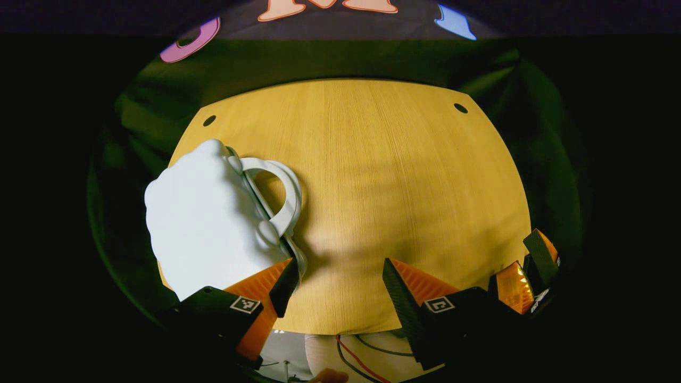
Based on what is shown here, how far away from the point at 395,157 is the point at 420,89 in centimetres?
34.3

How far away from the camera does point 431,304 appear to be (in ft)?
0.219

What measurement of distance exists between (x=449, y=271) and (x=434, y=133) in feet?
1.128

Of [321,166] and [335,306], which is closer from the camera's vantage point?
[335,306]

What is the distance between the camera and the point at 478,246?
0.250 m

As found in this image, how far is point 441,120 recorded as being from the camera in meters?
0.357

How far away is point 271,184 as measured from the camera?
29.8 cm

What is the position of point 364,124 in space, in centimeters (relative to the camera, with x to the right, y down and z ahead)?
(5.4, -17.6, 34.9)

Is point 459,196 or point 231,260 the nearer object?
point 231,260

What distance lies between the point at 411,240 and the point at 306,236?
0.583 feet

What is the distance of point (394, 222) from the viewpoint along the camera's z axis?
274 mm

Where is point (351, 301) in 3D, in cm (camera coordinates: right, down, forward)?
(1.9, 20.0, 22.8)

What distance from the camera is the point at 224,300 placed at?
0.063 metres

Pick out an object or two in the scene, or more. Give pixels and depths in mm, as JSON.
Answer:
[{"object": "small white cloud-shaped suitcase", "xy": [207, 223], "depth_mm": 175}, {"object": "wooden table", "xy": [399, 186], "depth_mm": 296}]

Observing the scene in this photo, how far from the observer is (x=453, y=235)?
0.261 m

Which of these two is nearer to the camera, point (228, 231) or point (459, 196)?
point (228, 231)

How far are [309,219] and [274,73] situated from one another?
50.9cm

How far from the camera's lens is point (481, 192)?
29.1cm
